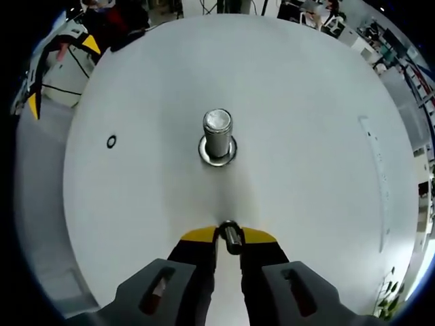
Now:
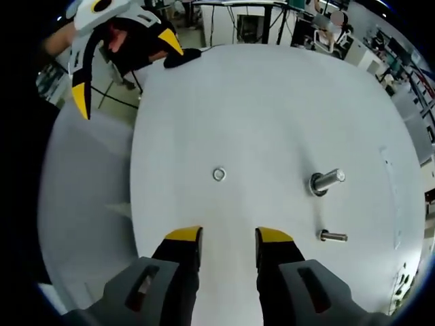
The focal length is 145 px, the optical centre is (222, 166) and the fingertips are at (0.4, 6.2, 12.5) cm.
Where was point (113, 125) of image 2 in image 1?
[64, 117]
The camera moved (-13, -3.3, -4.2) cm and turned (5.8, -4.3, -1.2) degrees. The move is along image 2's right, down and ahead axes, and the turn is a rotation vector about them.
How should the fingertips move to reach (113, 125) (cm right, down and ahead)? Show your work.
Same point in image 1: (64, 117)
Lens distortion: too large to triangulate
Estimated depth: about 20.9 cm
Right of the camera: about -20.5 cm
Down from the camera: about -7.6 cm
Offset = (right, down, depth) - fingertips = (-20.5, -7.6, 20.9) - (0.4, 6.2, 12.5) = (-20.9, -13.8, 8.4) cm
Between the fingers? no
